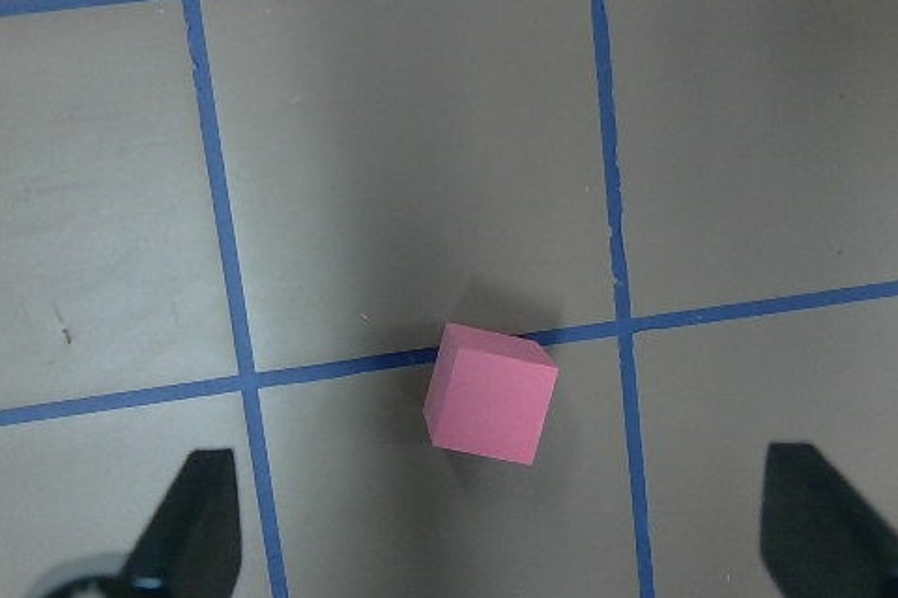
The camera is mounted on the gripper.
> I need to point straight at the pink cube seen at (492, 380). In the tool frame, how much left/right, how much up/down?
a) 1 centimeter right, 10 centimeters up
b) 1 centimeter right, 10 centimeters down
b) 1 centimeter right, 10 centimeters down
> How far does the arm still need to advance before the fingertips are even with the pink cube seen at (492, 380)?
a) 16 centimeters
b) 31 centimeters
b) 31 centimeters
